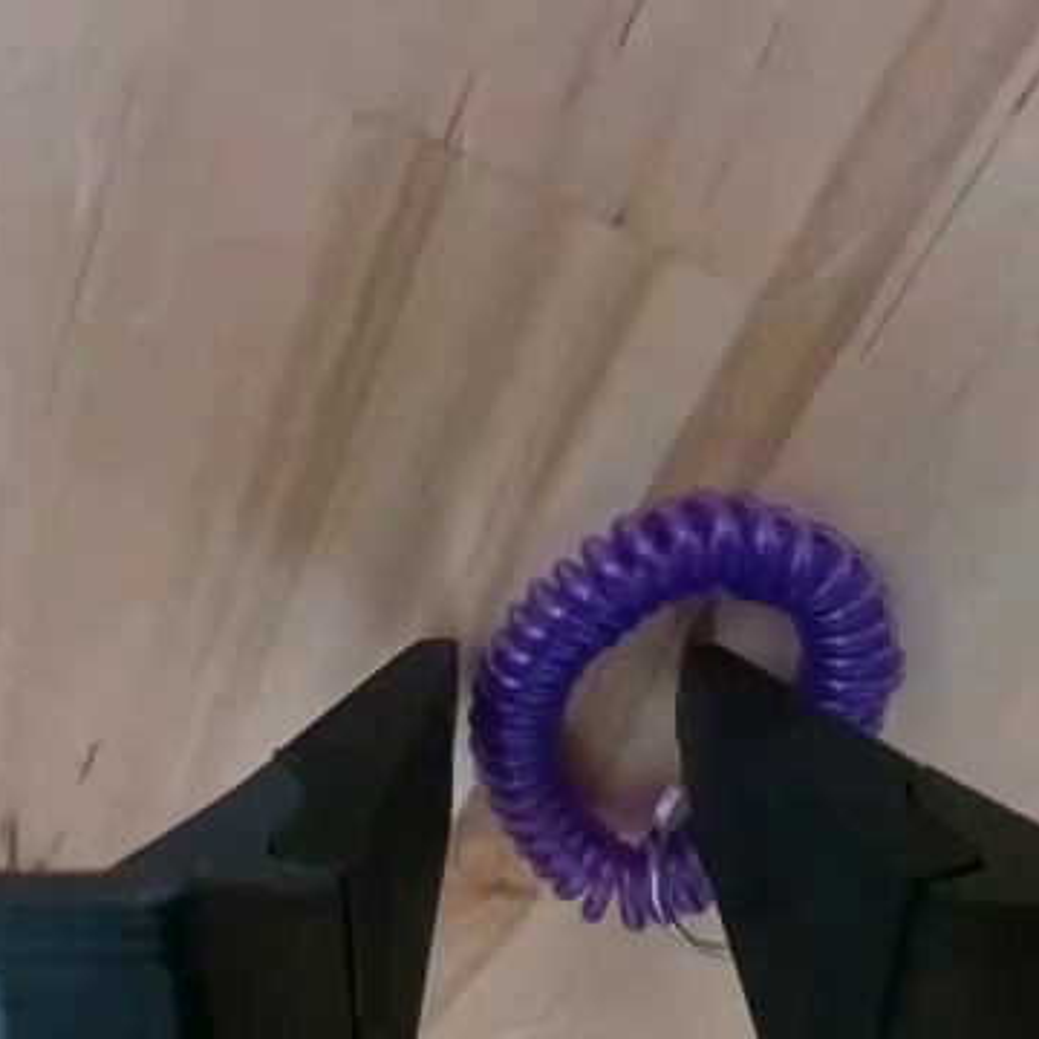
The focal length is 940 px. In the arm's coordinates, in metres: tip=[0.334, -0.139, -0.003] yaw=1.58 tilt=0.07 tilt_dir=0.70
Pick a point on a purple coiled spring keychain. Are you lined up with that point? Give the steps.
Purple coiled spring keychain: pixel (529, 691)
Spot straight below the gripper: (584, 691)
Offset right in the image ≈ -0.007 m
Offset up in the image ≈ 0.007 m
Image right, in the arm's axes = (cos(yaw), sin(yaw)) = (cos(1.58), sin(1.58)) = (-0.009, 1.000)
Image up, in the arm's axes = (-sin(yaw), cos(yaw)) = (-1.000, -0.009)
Move = offset right · image right + offset up · image up = -0.007 · (-0.009, 1.000) + 0.007 · (-1.000, -0.009) = (-0.007, -0.007) m
Target = tip + move = (0.334, -0.139) + (-0.007, -0.007) = (0.327, -0.146) m
Distance to move = √((-0.007)² + (-0.007)²) = 0.010 m
Lined up (within 0.02 m)? 0.010 < 0.02, so yes
